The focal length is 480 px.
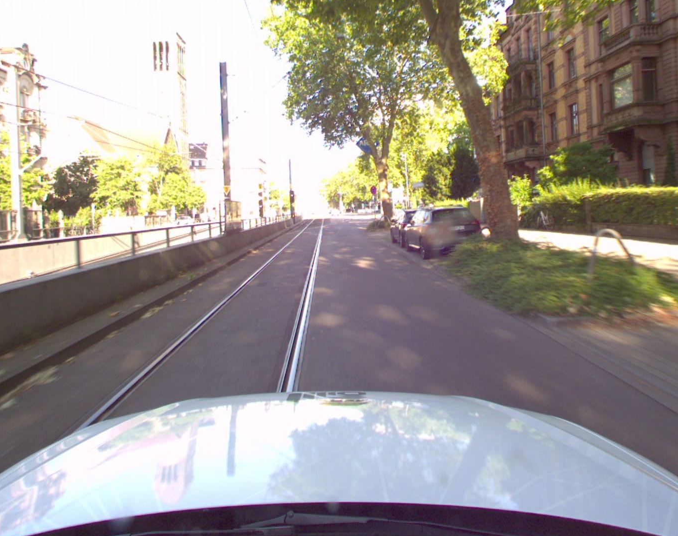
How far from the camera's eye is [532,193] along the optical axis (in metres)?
24.9

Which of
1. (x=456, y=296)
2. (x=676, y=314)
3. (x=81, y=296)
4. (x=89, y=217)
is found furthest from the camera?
(x=89, y=217)

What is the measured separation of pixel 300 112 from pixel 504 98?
17.0 m

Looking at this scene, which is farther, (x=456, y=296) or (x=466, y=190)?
(x=466, y=190)

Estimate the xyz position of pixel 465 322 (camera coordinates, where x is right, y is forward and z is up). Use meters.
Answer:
(1.63, 6.51, -0.68)

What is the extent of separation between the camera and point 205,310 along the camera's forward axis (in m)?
7.51

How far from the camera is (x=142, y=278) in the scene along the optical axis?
8.89 metres

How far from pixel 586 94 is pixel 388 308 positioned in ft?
92.2

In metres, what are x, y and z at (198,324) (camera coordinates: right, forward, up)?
(-1.97, 6.80, -0.75)

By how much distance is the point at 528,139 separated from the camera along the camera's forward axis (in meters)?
35.2

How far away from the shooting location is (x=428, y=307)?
24.1 ft

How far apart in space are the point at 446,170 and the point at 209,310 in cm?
3823

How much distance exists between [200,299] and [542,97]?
110 ft

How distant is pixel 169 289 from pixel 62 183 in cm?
6794

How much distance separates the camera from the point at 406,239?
1751 cm

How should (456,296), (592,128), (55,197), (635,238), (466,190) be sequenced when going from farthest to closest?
(55,197) → (466,190) → (592,128) → (635,238) → (456,296)

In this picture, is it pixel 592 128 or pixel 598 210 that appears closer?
pixel 598 210

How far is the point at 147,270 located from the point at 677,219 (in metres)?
14.3

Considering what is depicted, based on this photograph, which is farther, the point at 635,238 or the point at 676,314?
the point at 635,238

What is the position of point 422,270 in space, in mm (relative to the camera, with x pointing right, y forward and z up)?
(1934, 11606, -16)

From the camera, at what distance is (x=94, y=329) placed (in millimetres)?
5976

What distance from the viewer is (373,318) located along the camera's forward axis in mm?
6709

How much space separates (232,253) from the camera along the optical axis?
16.1m
